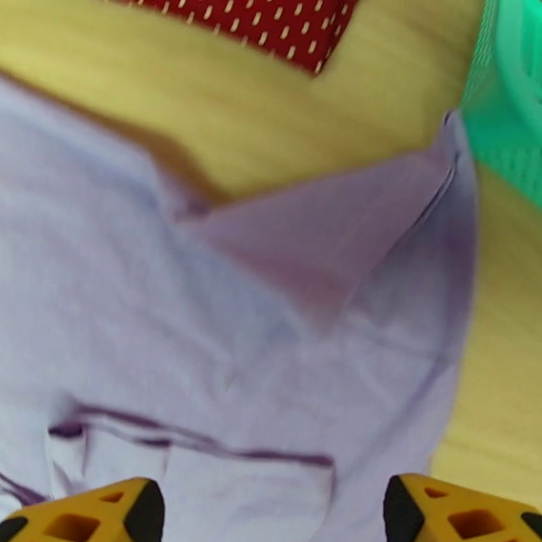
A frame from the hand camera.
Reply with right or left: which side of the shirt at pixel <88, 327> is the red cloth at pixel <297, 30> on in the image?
right
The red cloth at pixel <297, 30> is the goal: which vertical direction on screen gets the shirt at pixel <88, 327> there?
up
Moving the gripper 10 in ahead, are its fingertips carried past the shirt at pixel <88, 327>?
yes
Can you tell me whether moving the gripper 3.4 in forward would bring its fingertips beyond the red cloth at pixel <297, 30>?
no
